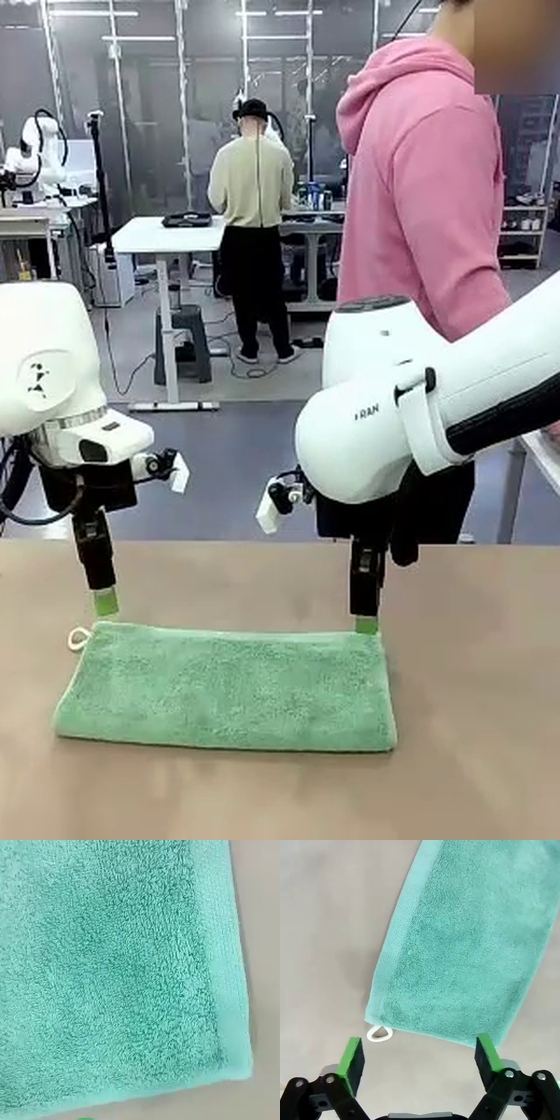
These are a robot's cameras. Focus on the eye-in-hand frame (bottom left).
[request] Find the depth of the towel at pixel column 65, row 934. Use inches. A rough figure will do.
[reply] 8 inches.
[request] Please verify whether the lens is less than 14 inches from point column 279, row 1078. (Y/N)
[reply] Y.
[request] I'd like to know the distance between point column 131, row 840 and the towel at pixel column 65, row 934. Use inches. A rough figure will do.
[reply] 2 inches.
